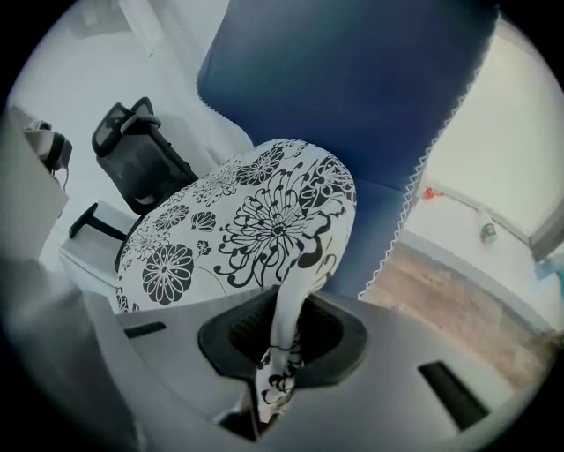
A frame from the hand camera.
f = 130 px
Input: How far is the spot at pixel <263, 132> from where the picture was taken? Measure in centimetres.
Output: 24.2
Input: Is the spot at pixel <391, 121> nearer the camera than the spot at pixel <195, 217>, or is it the reverse?
Output: spot at pixel <391, 121>
Input: What's the camera depth reading for the spot at pixel <298, 169>? Measure in centimetres.
Output: 15.5
Input: Find the distance between the spot at pixel <198, 224> and the camera. Measure in centimetres.
Output: 18.7
